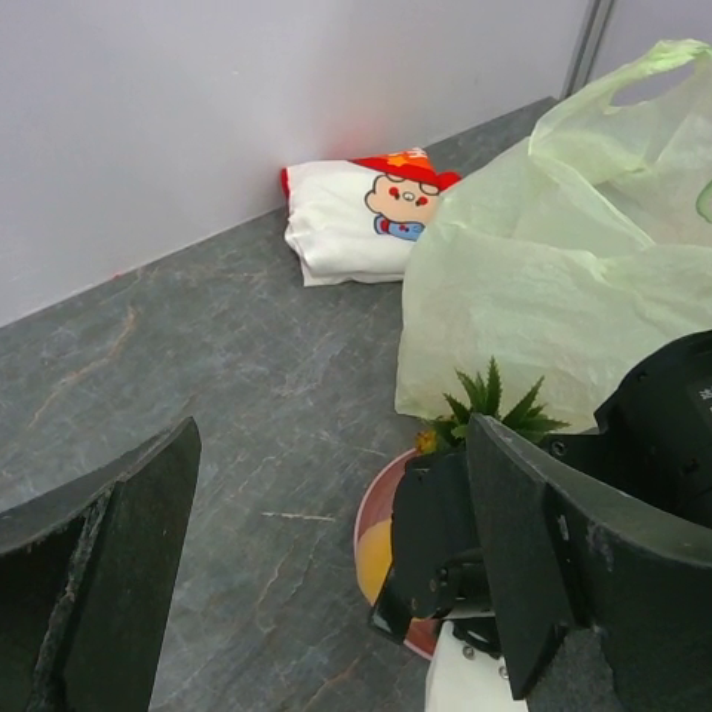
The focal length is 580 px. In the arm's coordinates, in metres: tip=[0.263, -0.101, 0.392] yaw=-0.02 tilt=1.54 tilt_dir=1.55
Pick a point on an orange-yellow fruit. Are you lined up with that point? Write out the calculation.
Orange-yellow fruit: at (374, 549)
Where the gripper would land if it went straight down: (354, 684)
Error right in the picture ≈ 0.017 m
Error up in the picture ≈ 0.083 m
Picture right, in the arm's axes = (cos(yaw), sin(yaw)) = (cos(-0.02), sin(-0.02)) = (1.000, -0.020)
Picture up, in the arm's axes = (-sin(yaw), cos(yaw)) = (0.020, 1.000)
Move = error right × picture right + error up × picture up = 0.017 × (1.000, -0.020) + 0.083 × (0.020, 1.000) = (0.019, 0.083) m
New position = tip + move = (0.263, -0.101) + (0.019, 0.083) = (0.282, -0.018) m
Length of the move = √(0.019² + 0.083²) = 0.085 m
Lined up (within 0.02 m)? 0.085 ≥ 0.02, so no
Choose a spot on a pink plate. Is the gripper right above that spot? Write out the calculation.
Pink plate: at (377, 503)
Where the gripper would land if it went straight down: (354, 684)
Error right in the picture ≈ 0.023 m
Error up in the picture ≈ 0.140 m
Picture right, in the arm's axes = (cos(yaw), sin(yaw)) = (cos(-0.02), sin(-0.02)) = (1.000, -0.020)
Picture up, in the arm's axes = (-sin(yaw), cos(yaw)) = (0.020, 1.000)
Move = error right × picture right + error up × picture up = 0.023 × (1.000, -0.020) + 0.140 × (0.020, 1.000) = (0.026, 0.140) m
New position = tip + move = (0.263, -0.101) + (0.026, 0.140) = (0.289, 0.039) m
Length of the move = √(0.026² + 0.140²) = 0.142 m
Lined up (within 0.02 m)? 0.142 ≥ 0.02, so no
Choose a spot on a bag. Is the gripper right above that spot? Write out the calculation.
Bag: at (601, 244)
Where the gripper would land if it went straight down: (354, 684)
Error right in the picture ≈ 0.202 m
Error up in the picture ≈ 0.273 m
Picture right, in the arm's axes = (cos(yaw), sin(yaw)) = (cos(-0.02), sin(-0.02)) = (1.000, -0.020)
Picture up, in the arm's axes = (-sin(yaw), cos(yaw)) = (0.020, 1.000)
Move = error right × picture right + error up × picture up = 0.202 × (1.000, -0.020) + 0.273 × (0.020, 1.000) = (0.207, 0.269) m
New position = tip + move = (0.263, -0.101) + (0.207, 0.269) = (0.470, 0.168) m
Length of the move = √(0.207² + 0.269²) = 0.339 m
Lined up (within 0.02 m)? 0.339 ≥ 0.02, so no
